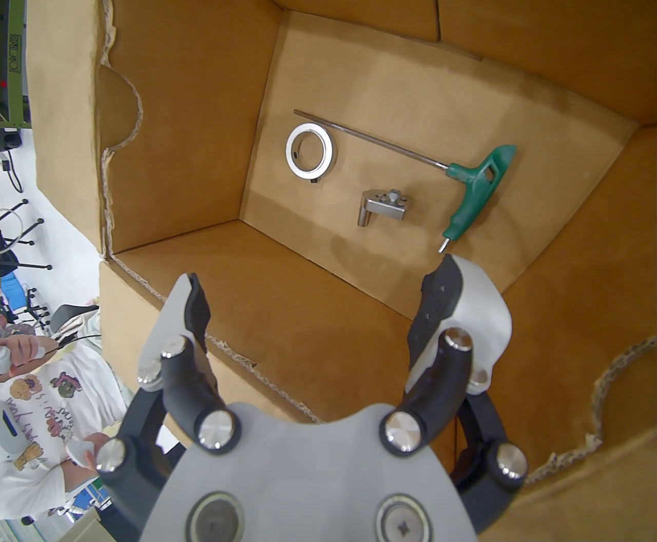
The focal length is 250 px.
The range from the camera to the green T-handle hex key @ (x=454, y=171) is 0.18 meters.
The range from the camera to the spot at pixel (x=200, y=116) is 0.20 meters.
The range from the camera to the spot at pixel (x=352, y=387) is 0.16 meters.
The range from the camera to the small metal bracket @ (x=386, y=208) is 0.21 meters.
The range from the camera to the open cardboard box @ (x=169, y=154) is 0.19 meters.
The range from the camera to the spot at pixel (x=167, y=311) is 0.09 meters.
